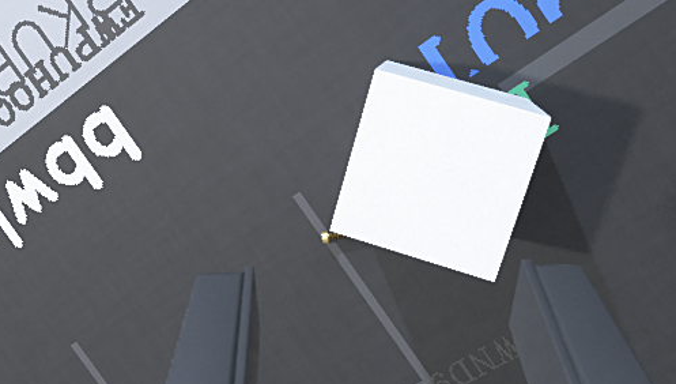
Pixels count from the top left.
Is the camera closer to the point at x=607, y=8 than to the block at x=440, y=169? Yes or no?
No.

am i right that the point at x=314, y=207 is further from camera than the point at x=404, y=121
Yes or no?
Yes.

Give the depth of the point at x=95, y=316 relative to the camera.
10.7 inches from the camera.

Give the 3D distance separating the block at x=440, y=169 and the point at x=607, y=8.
~3.3 inches

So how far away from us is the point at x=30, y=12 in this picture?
About 9.7 inches.

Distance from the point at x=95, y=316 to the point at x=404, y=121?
About 6.2 inches.

